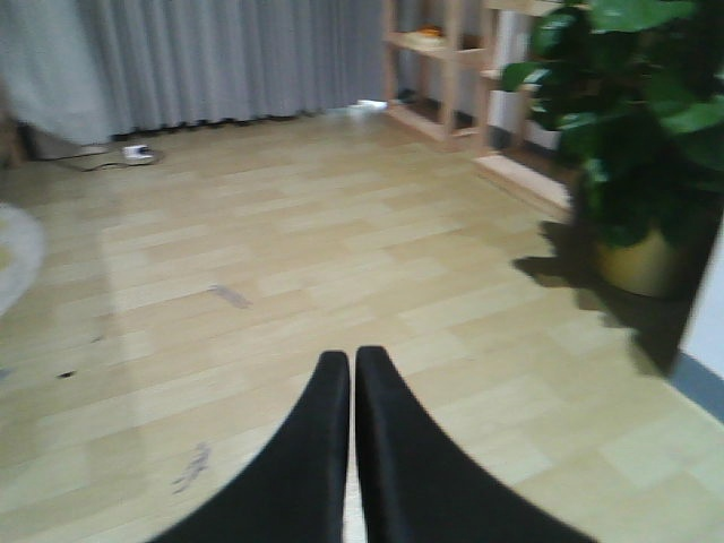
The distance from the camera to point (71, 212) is 2.29 m.
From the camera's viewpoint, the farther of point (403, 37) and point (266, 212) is point (403, 37).
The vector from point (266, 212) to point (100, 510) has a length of 1.36 m.
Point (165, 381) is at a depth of 1.43 m.
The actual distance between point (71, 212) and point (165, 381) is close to 1.19 m.
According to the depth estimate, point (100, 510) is 1.11 m from the camera.
